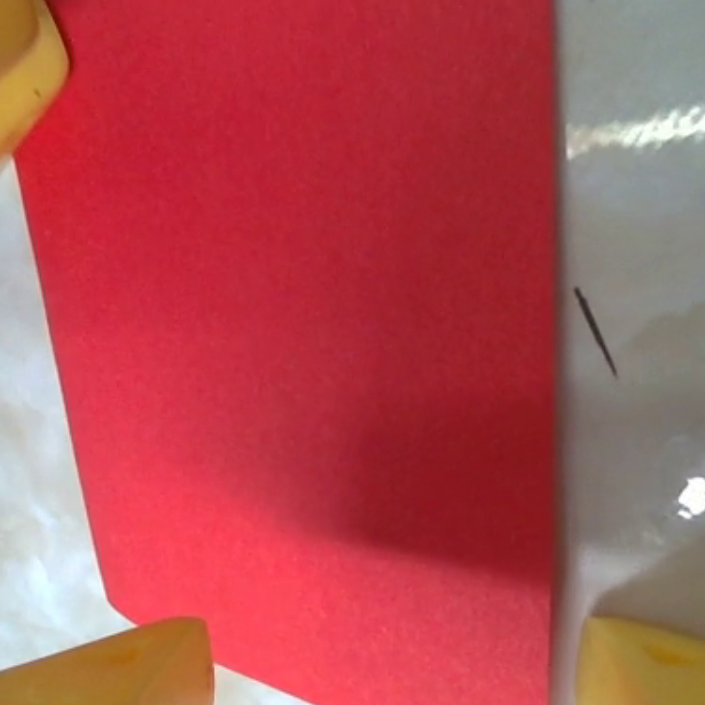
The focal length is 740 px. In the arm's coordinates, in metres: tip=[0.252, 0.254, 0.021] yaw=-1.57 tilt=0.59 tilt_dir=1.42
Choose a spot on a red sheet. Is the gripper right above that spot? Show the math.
Red sheet: pixel (288, 168)
Going straight down, the gripper lands at: (442, 603)
Offset right in the image ≈ -0.023 m
Offset up in the image ≈ 0.057 m
Image right, in the arm's axes = (cos(yaw), sin(yaw)) = (cos(-1.57), sin(-1.57)) = (0.001, -1.000)
Image up, in the arm's axes = (-sin(yaw), cos(yaw)) = (1.000, 0.001)
Move = offset right × image right + offset up × image up = -0.023 × (0.001, -1.000) + 0.057 × (1.000, 0.001) = (0.057, 0.023) m
New position = tip + move = (0.252, 0.254) + (0.057, 0.023) = (0.309, 0.277) m
Length of the move = √(0.057² + 0.023²) = 0.061 m
Lined up (within 0.02 m)? 0.061 ≥ 0.02, so no
